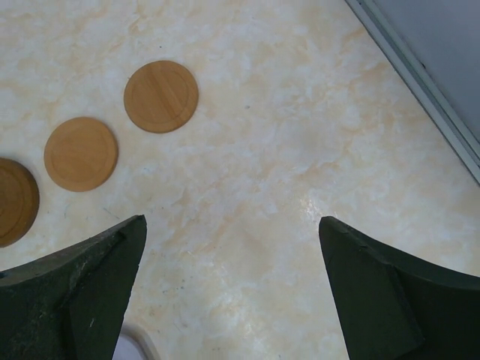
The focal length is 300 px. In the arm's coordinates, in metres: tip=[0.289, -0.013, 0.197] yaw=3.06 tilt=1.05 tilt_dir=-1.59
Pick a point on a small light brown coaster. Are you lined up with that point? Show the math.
Small light brown coaster: at (160, 97)
Where the gripper would land if lowered straight down: (251, 229)
Gap right in the image ≈ -0.106 m
Gap up in the image ≈ 0.154 m
Image right, in the arm's axes = (cos(yaw), sin(yaw)) = (cos(3.06), sin(3.06)) = (-0.997, 0.082)
Image up, in the arm's axes = (-sin(yaw), cos(yaw)) = (-0.082, -0.997)
Move = gap right · image right + gap up · image up = -0.106 · (-0.997, 0.082) + 0.154 · (-0.082, -0.997) = (0.093, -0.162) m
Target = tip + move = (0.289, -0.013) + (0.093, -0.162) = (0.382, -0.175) m
Distance to move = √(0.093² + (-0.162)²) = 0.187 m
Lined up (within 0.02 m)? 0.187 ≥ 0.02, so no
